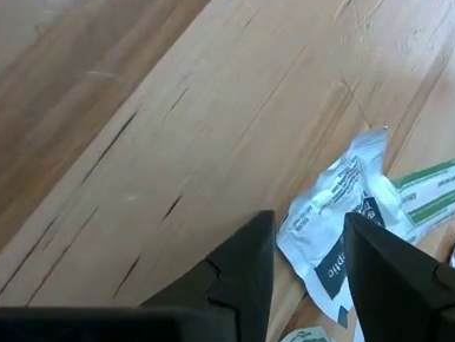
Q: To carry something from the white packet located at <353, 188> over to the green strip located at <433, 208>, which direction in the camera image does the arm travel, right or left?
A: Right
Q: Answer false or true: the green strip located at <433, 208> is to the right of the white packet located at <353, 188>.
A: True
